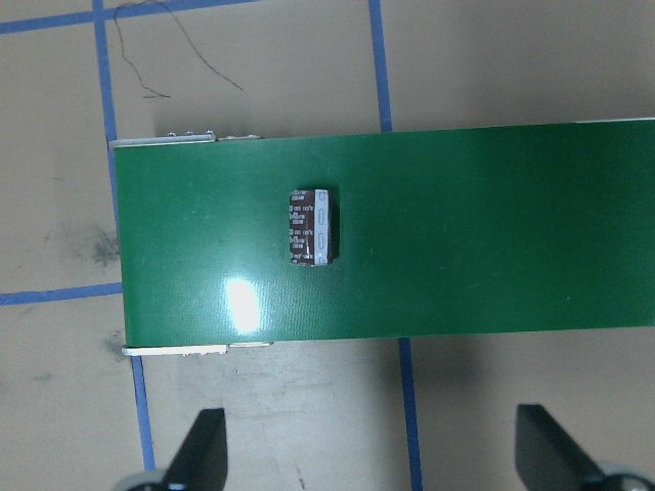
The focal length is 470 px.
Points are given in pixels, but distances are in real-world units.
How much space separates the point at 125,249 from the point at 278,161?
13.5 centimetres

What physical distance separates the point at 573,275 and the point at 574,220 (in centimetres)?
4.1

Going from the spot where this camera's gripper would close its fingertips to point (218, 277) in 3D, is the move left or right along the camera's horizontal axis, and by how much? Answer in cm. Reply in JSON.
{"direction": "left", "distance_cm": 9.8}

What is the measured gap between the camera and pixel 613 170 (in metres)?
0.352

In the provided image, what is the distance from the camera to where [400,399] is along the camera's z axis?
0.422 m

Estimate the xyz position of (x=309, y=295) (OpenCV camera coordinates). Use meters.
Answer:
(-0.017, 0.038, 0.358)

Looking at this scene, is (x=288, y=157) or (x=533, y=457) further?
(x=288, y=157)

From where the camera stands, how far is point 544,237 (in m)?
0.354

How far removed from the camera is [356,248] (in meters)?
0.357

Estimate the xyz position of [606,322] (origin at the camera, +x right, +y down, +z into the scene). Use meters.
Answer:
(0.206, 0.059, 0.354)

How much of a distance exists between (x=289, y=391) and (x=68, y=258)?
0.234 meters

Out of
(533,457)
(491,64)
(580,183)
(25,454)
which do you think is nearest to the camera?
(533,457)

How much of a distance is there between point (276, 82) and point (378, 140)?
0.122 metres

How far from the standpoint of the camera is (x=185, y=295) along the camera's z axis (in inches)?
14.22

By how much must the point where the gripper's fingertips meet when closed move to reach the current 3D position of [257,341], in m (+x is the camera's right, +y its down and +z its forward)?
(-0.069, 0.015, 0.200)

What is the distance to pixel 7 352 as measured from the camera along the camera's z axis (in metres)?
0.436

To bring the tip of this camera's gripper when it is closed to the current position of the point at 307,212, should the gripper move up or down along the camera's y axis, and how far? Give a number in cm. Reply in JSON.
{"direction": "up", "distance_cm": 8.2}

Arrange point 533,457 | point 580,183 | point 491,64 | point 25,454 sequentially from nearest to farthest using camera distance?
1. point 533,457
2. point 580,183
3. point 491,64
4. point 25,454

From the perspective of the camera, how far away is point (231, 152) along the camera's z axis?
354 mm

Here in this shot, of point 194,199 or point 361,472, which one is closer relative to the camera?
point 194,199

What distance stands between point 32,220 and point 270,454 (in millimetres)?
304

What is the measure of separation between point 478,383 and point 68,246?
0.388m

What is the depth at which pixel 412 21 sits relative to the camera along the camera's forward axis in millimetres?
408

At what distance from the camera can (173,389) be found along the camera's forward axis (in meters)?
0.430

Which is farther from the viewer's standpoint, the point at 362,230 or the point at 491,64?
the point at 491,64

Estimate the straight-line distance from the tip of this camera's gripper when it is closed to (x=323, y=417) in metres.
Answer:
0.283

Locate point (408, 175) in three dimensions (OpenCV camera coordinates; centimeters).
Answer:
(5.7, -5.2, 35.4)
